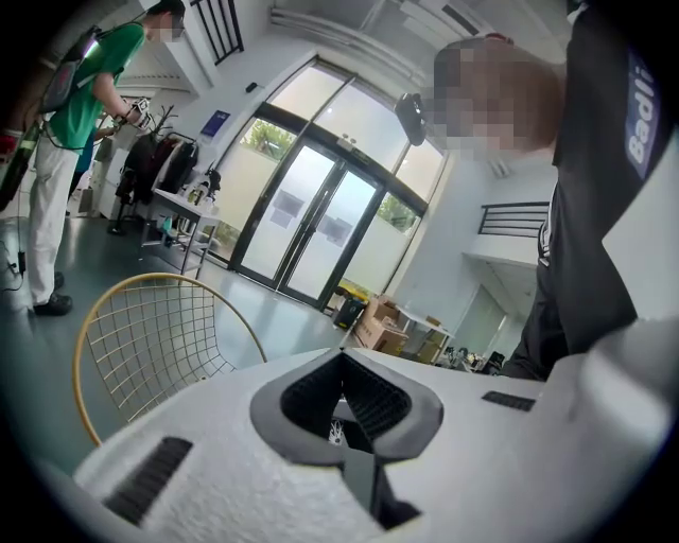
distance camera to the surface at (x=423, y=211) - 269 cm
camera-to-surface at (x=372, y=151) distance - 238 cm
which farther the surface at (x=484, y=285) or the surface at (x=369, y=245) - the surface at (x=484, y=285)
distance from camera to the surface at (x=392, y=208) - 261 cm
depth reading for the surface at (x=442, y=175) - 259 cm
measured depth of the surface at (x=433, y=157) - 266 cm
